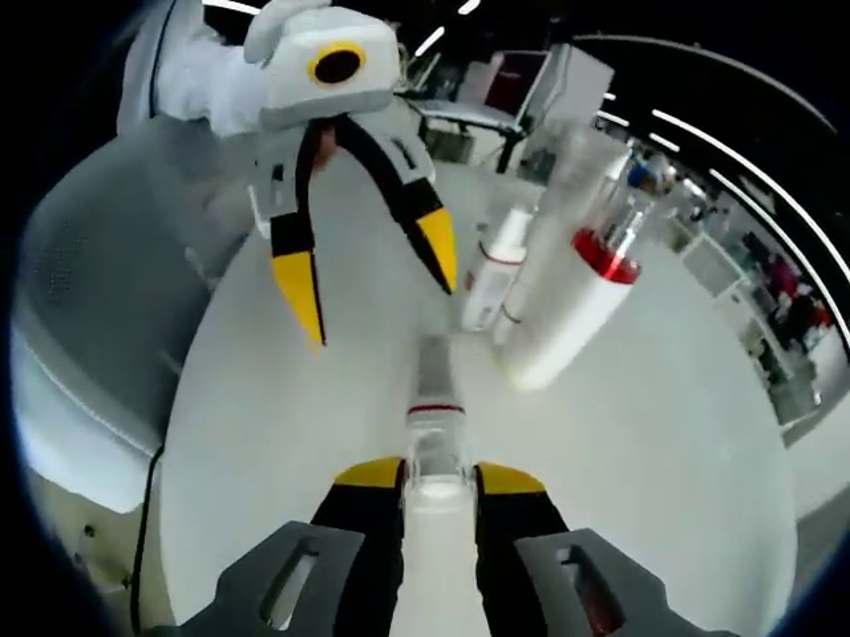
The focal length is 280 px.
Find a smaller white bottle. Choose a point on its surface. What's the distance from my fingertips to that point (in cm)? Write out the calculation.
Where the fingertips would meet: pixel (466, 447), depth ≈ 12.8 cm
Smaller white bottle: pixel (502, 251), depth ≈ 17.6 cm
Ahead = object depth − fingertip depth = 17.6 − 12.8 = 4.8 cm
Right of the fingertips ≈ 2.8 cm
Down from the fingertips ≈ -10.8 cm
Total distance = √(ahead² + right² + down²) = √(4.8² + 2.8² + (-10.8)²) = 12.1 cm
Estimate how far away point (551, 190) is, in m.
0.167
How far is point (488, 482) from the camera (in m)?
0.089
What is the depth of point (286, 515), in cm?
11.9
